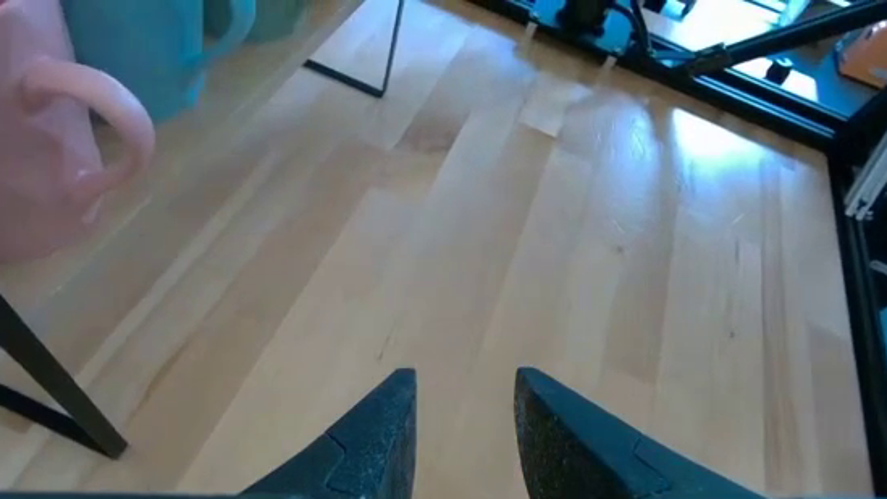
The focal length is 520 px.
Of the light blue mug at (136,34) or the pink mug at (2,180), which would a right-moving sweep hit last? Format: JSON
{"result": "the light blue mug"}

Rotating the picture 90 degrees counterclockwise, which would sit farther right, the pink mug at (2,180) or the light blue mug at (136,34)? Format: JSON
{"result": "the pink mug"}

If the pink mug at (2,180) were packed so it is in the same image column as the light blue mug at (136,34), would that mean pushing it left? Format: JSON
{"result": "no"}

